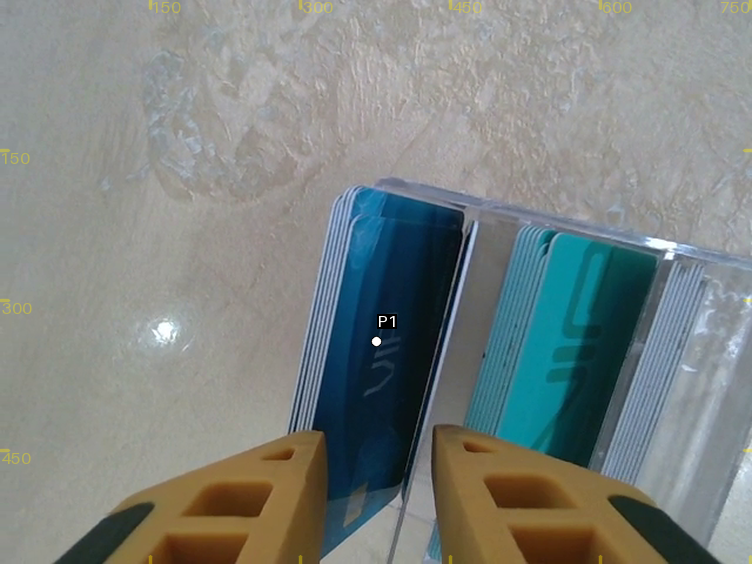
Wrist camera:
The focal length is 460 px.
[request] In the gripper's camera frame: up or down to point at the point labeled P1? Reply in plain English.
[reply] To line up on the point labeled P1, the camera view shows the gripper should go up.
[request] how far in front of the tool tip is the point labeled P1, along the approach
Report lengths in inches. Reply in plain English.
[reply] Only counting the approach direction, the point labeled P1 is forward of the fingertip plane by 0.6 in.
